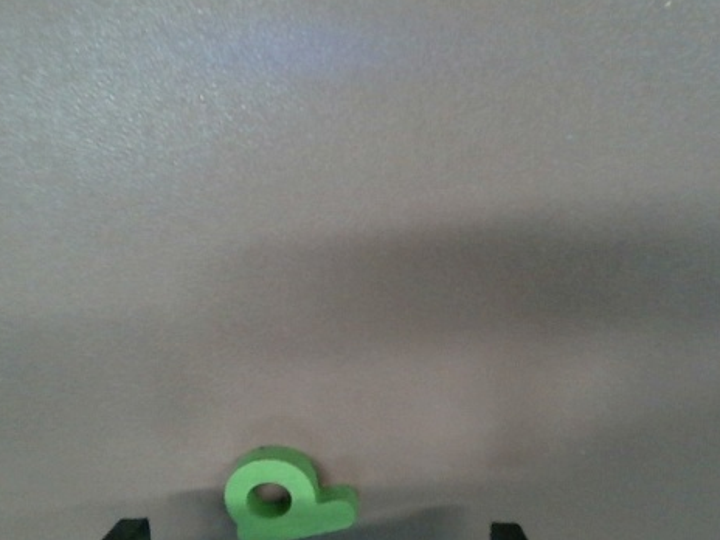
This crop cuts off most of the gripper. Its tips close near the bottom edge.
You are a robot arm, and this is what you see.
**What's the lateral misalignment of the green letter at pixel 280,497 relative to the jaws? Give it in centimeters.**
left 1.2 centimeters

